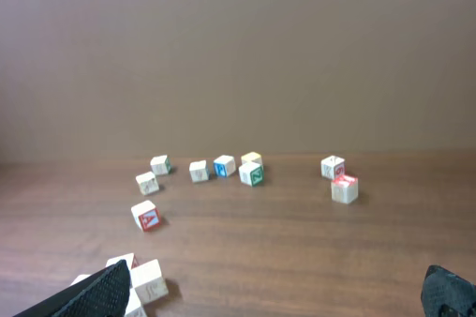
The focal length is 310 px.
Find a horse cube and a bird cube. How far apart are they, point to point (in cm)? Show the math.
Horse cube: pixel (224, 163), depth: about 57.5 cm
Bird cube: pixel (149, 284), depth: about 32.1 cm
Gap across the image: about 13.7 cm
Depth gap = 57.5 - 32.1 = 25.4 cm
Straight-line distance = sqrt(gap across the image^2 + depth gap^2) = sqrt(13.7^2 + 25.4^2) = 28.9 cm
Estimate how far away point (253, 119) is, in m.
0.63
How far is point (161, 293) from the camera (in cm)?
33.3
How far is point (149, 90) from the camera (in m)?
0.65
